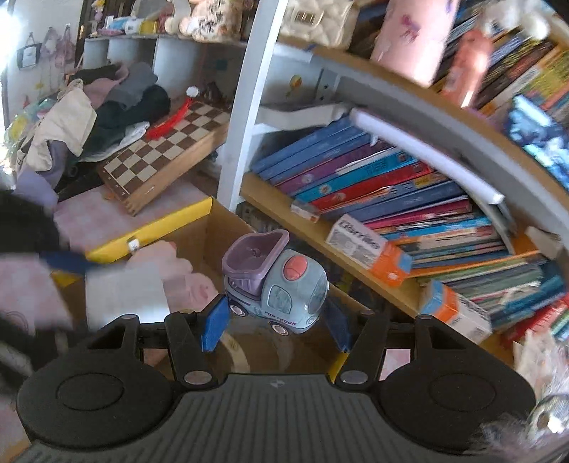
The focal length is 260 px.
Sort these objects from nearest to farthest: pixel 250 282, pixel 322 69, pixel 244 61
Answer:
1. pixel 250 282
2. pixel 244 61
3. pixel 322 69

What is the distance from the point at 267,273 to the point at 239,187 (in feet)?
1.252

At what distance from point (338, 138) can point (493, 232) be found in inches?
11.88

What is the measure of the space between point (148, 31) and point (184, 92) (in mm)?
241

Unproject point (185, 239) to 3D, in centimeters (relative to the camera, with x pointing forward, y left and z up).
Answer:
(32.1, 11.1, -0.3)

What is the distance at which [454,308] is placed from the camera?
0.338 m

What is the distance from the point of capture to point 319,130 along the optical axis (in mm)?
428

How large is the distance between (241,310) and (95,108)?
56.4 cm

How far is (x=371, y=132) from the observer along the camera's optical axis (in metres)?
0.270

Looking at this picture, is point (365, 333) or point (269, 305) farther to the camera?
point (269, 305)

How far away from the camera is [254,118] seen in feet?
1.318

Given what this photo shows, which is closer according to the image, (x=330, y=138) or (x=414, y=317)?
(x=414, y=317)

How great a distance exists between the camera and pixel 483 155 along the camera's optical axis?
1.249 feet

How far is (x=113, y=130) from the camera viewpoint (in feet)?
1.486

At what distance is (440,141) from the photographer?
435mm

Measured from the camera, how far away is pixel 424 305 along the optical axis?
1.190 feet

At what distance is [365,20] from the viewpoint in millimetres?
282

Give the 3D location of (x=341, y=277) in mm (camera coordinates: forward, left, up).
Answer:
(527, -136, -82)

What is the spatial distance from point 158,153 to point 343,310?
0.444 meters

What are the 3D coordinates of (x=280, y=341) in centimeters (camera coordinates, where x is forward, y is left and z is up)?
(28.3, -0.7, -11.6)

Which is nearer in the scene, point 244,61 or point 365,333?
point 365,333

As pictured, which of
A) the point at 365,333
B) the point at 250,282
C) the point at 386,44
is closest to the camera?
the point at 365,333

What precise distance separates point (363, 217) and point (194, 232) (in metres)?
0.279
